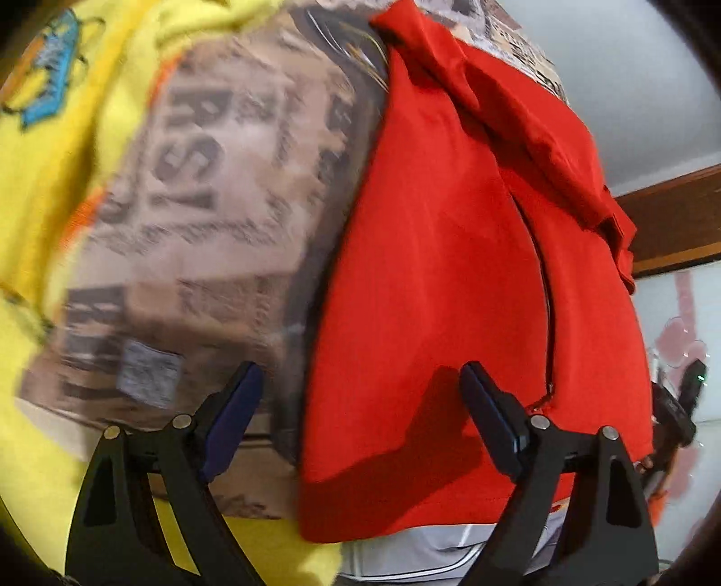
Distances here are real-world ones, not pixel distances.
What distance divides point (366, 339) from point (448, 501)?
9.2cm

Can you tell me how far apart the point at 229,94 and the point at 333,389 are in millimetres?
133

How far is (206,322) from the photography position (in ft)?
0.302

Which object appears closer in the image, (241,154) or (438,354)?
(241,154)

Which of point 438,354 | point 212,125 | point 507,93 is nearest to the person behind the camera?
point 212,125

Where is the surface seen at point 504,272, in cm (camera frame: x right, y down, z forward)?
(7.9, -1.0, 13.9)

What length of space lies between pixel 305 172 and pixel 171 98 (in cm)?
7.2

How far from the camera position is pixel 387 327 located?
113 mm

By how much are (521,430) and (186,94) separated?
175mm

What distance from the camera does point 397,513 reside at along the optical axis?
0.095 m

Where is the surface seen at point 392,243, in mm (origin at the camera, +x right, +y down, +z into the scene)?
(14, -20, 118)

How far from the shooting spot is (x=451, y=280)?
13.3 centimetres

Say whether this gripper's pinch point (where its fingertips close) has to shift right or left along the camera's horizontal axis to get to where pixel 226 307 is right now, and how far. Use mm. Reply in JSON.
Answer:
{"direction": "left", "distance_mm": 50}

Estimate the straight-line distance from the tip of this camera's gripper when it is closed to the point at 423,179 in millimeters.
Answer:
98

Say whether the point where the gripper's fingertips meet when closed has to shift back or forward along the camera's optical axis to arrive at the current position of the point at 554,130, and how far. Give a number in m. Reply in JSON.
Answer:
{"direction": "forward", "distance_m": 0.065}

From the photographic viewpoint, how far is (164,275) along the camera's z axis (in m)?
0.082

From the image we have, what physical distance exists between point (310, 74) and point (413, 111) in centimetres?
6.6

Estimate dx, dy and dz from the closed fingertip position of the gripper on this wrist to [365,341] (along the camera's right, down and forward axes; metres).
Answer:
(0.002, -0.015, -0.021)

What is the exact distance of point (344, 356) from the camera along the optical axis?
10.7 cm

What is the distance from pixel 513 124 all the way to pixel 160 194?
0.218m

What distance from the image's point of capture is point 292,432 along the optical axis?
0.333ft

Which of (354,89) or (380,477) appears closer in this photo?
(380,477)

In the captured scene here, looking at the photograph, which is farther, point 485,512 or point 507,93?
point 507,93

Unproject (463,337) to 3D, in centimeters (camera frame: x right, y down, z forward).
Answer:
(4.9, 2.3, 12.5)

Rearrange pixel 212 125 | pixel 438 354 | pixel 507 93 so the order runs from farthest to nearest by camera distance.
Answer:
pixel 507 93, pixel 438 354, pixel 212 125

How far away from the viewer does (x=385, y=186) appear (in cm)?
12.1

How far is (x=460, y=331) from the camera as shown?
0.126 metres
